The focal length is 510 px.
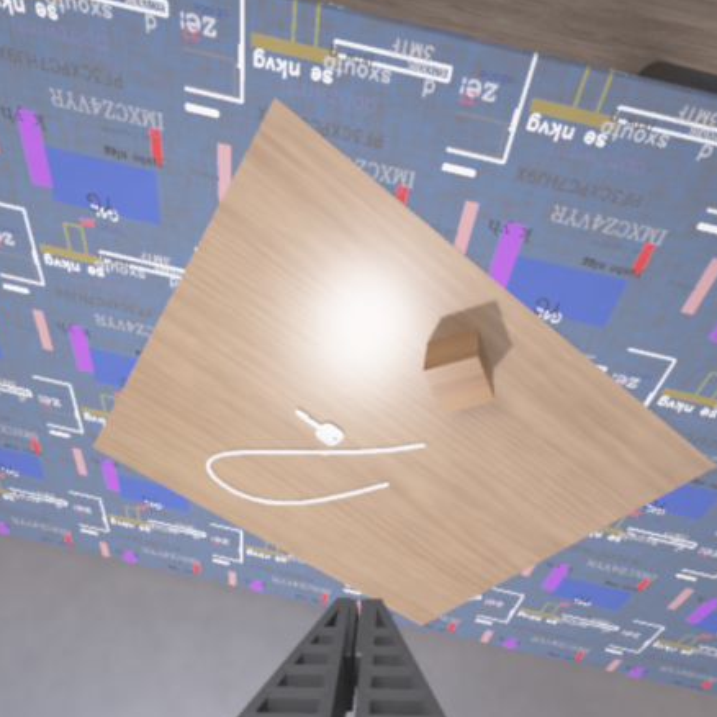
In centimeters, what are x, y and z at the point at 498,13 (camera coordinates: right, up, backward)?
(28.0, 67.1, -103.8)

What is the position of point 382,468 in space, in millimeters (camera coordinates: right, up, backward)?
(27, -118, -525)

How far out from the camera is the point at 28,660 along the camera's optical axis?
795 millimetres

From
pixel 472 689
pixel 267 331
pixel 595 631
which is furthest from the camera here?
pixel 472 689

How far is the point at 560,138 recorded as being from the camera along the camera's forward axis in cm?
33.4

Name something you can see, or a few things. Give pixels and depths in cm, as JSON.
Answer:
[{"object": "cube", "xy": [459, 370], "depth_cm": 39.0}, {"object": "key", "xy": [324, 429], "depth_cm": 50.5}]

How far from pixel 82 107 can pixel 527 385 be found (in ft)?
1.314

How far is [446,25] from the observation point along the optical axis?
106.5 cm

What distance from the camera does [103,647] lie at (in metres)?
0.823

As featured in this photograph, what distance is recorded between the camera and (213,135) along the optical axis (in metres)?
0.378

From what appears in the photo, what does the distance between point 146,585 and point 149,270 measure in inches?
27.90

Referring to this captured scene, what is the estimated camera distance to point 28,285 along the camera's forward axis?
0.482 meters

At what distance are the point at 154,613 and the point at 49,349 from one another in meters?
0.582

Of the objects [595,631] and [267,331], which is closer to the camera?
[267,331]

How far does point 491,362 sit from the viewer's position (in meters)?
0.432

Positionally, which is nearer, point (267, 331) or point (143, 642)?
point (267, 331)

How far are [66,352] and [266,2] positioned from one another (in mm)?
364

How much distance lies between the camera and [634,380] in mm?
415
